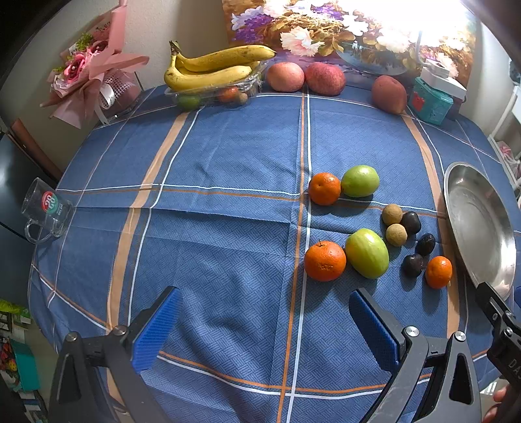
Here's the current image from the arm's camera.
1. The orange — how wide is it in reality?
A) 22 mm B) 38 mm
B
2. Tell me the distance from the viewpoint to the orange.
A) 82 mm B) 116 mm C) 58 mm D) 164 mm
D
